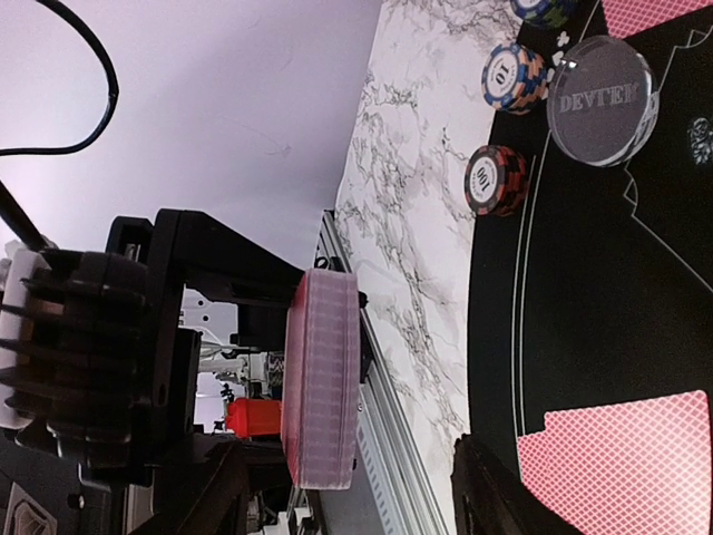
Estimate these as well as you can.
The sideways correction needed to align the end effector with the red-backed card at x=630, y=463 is 11.4 cm to the right.
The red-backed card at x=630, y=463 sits 11.2 cm from the camera.
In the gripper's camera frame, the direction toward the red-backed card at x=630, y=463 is down.
